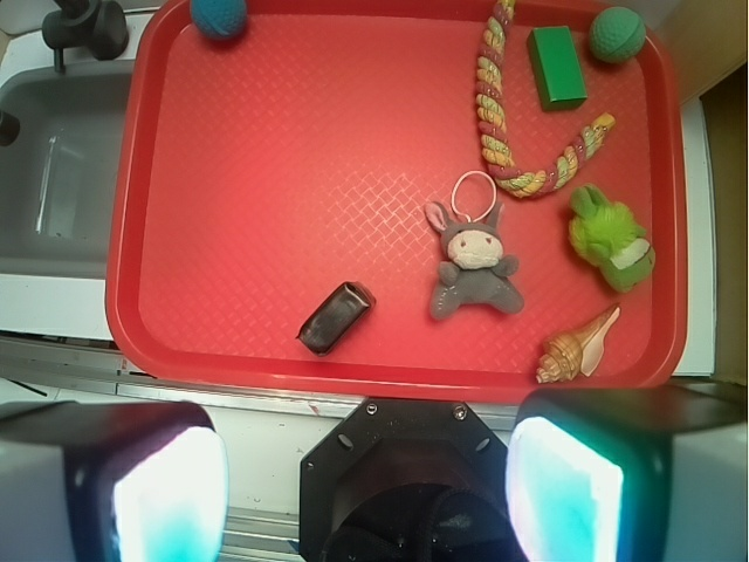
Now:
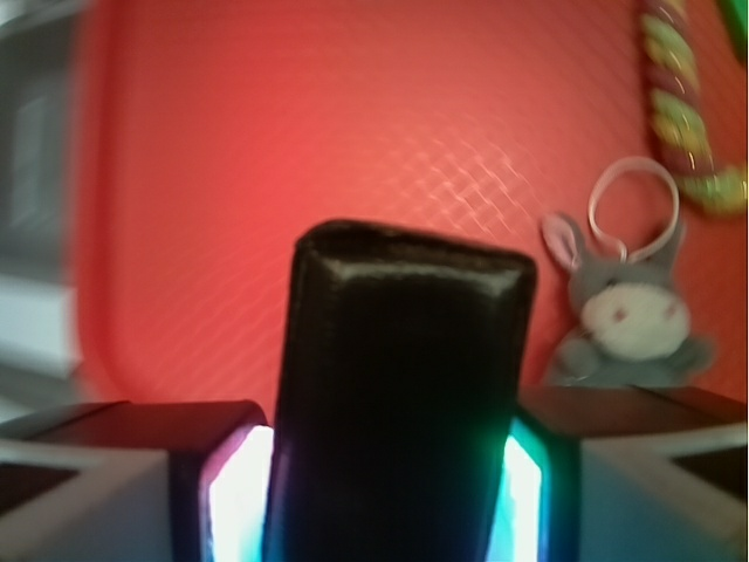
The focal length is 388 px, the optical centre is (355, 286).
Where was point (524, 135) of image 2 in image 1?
[413, 160]
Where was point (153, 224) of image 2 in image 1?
[184, 216]
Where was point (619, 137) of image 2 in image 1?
[465, 160]
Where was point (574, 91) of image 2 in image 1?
[438, 136]
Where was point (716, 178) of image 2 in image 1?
[518, 178]
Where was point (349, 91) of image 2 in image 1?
[312, 137]
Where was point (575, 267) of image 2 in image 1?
[443, 229]
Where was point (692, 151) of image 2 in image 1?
[502, 165]
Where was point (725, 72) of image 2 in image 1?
[527, 119]
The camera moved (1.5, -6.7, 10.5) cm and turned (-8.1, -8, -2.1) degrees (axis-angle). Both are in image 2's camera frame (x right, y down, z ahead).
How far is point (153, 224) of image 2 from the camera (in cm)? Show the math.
Match in image 1: (184, 216)
Lens distortion: small
Corrected for the turn = (184, 216) rotated by (8.1, 8, 2.1) degrees = (244, 157)
Disparity in x = 244 - 153 = 91 px
Pixels from centre = 244 - 355 = -111 px
Depth = (focal length * move right - pixels from centre * move ahead) / disparity = (388 * 1.5 - (-111) * 10.5) / 91 = (582 - (-1165.5)) / 91 = 1747.5 / 91 = 19.2 cm
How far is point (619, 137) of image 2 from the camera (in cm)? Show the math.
Match in image 1: (465, 160)
Lens distortion: too large to triangulate
Depth ≈ 15.3 cm
